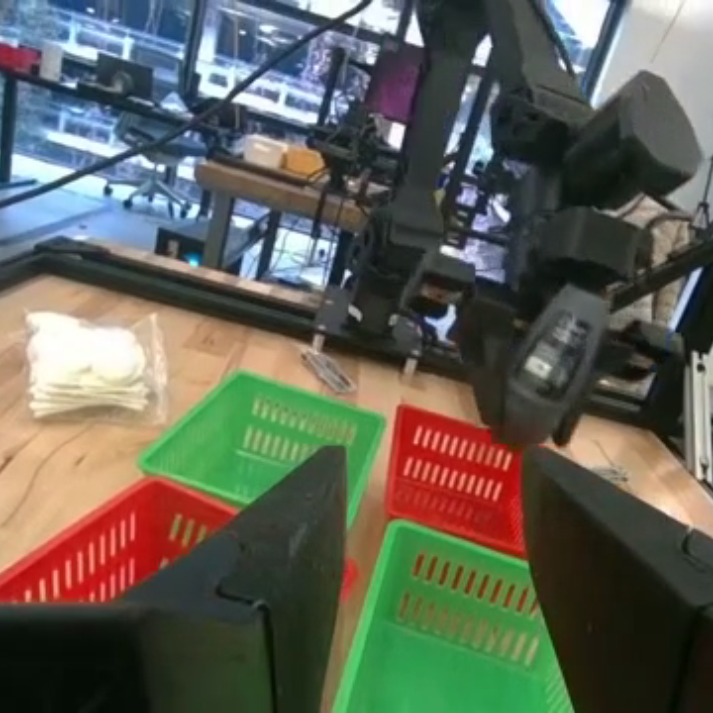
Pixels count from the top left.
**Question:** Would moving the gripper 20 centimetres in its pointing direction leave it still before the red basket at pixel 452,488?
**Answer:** yes

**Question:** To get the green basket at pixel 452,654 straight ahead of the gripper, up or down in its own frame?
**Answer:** Shift down.

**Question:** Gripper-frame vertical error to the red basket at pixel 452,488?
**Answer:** Go 20.4 centimetres down.

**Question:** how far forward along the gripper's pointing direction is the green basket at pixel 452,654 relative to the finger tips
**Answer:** 16.6 centimetres from the fingertips.

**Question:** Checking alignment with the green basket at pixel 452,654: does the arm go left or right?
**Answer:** Easy: right.

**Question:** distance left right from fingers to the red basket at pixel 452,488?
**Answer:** My estimate is 4.1 centimetres to the right.

